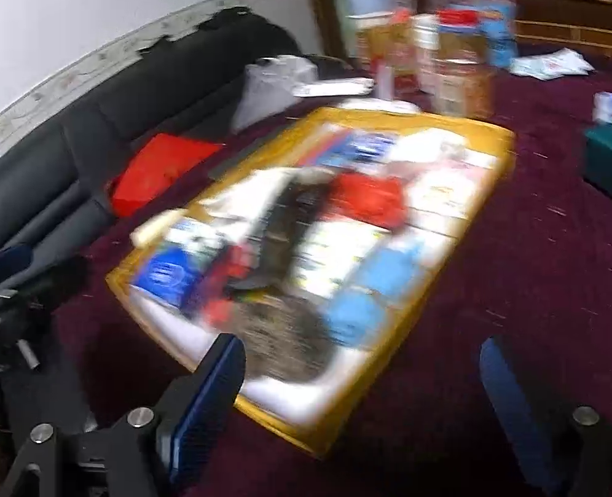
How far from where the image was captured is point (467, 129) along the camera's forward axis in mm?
336

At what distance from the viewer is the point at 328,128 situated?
0.44 metres

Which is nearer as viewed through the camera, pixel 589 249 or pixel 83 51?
pixel 589 249

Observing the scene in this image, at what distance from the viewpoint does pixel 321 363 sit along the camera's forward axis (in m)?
0.20

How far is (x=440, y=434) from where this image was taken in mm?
176

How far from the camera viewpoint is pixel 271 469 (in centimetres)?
18.7

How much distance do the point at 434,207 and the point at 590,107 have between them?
330mm

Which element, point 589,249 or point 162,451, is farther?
point 589,249

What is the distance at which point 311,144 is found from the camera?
0.41 meters

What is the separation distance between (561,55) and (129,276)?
28.09 inches

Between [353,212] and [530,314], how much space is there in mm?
150

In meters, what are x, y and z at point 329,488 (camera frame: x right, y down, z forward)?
(0.008, 0.127, 0.172)

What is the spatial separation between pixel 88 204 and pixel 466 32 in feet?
3.68

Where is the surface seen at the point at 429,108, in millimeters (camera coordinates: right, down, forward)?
(161, -188, 462)

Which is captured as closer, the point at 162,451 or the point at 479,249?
the point at 162,451

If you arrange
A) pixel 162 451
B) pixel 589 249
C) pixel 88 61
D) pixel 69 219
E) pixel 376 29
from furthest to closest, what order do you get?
pixel 88 61
pixel 69 219
pixel 376 29
pixel 589 249
pixel 162 451

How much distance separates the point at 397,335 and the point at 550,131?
1.078 ft

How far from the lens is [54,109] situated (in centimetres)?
109.7

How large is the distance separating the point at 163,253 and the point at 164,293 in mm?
37

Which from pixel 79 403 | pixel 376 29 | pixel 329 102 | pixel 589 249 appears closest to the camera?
pixel 589 249

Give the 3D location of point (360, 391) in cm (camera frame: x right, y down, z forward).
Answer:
(2.7, 7.4, 18.4)

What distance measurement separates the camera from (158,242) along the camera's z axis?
327mm

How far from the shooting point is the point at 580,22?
0.78 m
